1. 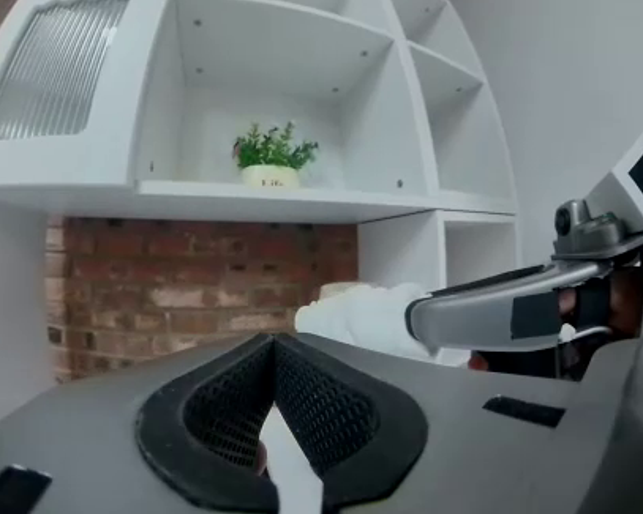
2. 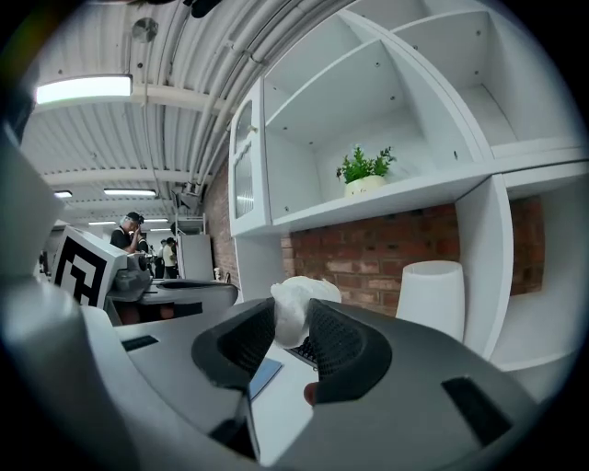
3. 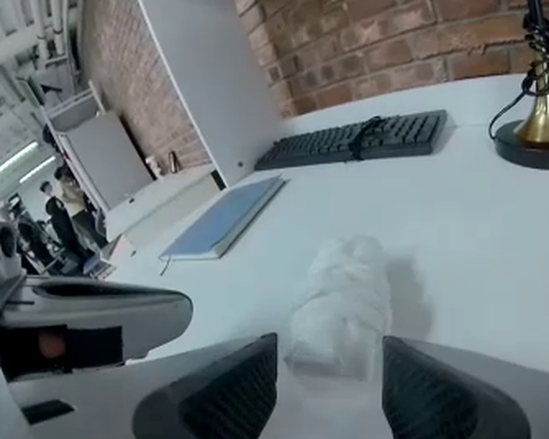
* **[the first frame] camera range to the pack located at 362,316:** 16.1 cm
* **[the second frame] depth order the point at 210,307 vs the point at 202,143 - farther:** the point at 202,143
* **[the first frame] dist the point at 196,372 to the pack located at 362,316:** 11.4 cm
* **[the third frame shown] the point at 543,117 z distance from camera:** 16.4 cm
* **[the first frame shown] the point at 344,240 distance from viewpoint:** 63.7 cm
